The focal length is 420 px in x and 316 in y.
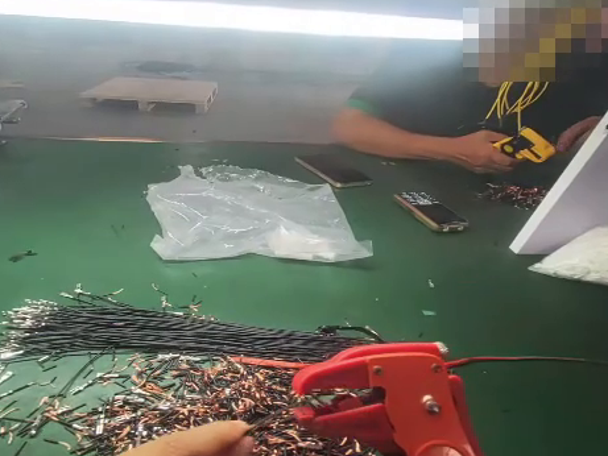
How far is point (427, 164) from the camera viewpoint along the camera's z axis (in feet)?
2.884

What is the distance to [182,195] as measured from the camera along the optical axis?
52.7 cm

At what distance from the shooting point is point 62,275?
41.8 centimetres

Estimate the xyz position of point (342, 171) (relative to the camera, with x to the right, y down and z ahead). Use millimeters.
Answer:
(68, -139, 799)

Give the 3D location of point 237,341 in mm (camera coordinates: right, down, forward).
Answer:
(-57, 127, 341)

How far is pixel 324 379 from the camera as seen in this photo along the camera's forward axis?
0.174 metres

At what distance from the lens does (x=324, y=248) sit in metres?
0.486

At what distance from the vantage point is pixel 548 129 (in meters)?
0.743

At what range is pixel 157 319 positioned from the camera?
0.355 metres

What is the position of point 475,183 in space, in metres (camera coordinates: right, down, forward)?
(0.305, -0.106, 0.798)

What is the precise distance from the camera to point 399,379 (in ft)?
0.581

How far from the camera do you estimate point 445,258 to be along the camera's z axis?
1.779 ft

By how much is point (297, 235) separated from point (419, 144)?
1.460 feet
